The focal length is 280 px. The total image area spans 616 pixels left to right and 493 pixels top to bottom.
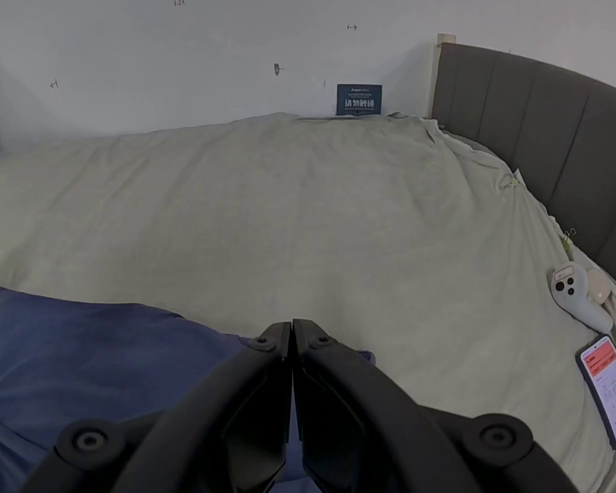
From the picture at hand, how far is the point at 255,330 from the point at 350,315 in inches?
4.51

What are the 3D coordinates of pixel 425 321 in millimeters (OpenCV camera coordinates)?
(145, 97, 333)

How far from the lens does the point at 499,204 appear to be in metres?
0.49

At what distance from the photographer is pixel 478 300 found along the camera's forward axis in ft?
1.14

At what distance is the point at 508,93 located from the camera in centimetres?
51.0

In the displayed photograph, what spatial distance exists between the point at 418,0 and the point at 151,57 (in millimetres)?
1027

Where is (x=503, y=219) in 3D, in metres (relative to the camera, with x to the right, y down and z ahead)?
(0.366, -0.036, 0.453)

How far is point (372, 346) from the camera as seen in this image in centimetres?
31.5

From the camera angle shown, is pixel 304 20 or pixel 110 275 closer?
pixel 110 275

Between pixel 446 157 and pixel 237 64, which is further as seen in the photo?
pixel 237 64

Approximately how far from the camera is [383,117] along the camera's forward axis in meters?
0.94

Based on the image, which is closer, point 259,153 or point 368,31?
point 259,153

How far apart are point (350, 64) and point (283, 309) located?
0.93 metres

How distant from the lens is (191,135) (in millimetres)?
822

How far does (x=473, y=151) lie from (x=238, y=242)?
0.62 m

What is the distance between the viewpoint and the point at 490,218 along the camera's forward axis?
1.510ft

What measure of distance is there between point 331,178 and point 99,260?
467 mm

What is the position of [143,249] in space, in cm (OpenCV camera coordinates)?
(-26.9, 1.3, 41.9)

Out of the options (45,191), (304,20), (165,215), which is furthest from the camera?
(304,20)

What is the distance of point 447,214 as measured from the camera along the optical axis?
47.8 cm

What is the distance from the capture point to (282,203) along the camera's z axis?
0.51m

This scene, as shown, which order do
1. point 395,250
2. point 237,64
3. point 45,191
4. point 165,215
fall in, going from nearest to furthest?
point 395,250, point 165,215, point 45,191, point 237,64

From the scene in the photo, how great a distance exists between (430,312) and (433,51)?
102.1cm
